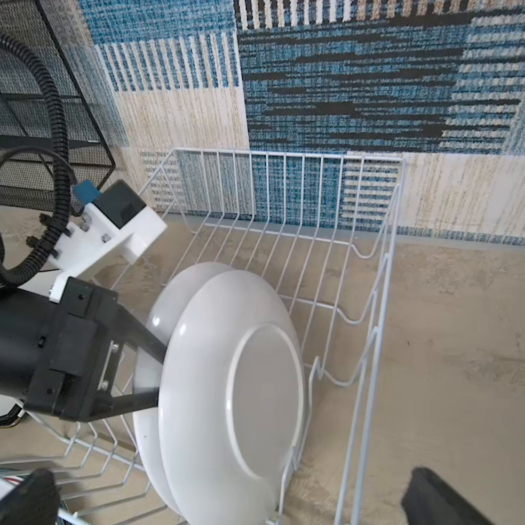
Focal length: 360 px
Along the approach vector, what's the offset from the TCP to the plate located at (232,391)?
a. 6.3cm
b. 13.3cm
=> b. 13.3cm
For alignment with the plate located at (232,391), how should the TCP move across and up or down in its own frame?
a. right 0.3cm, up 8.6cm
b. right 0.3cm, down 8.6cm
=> b. right 0.3cm, down 8.6cm
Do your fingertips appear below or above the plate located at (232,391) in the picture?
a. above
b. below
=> b. below
